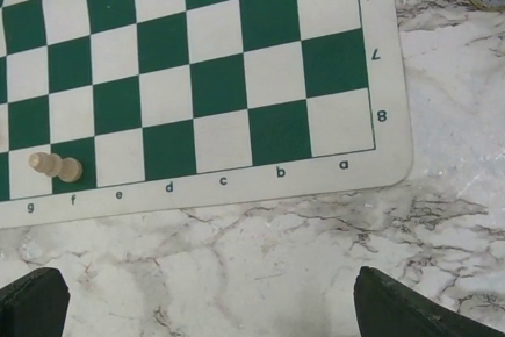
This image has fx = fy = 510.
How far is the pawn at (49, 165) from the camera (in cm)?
34.0
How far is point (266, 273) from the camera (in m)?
0.308
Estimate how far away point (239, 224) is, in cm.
31.5
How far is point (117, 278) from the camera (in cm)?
34.0
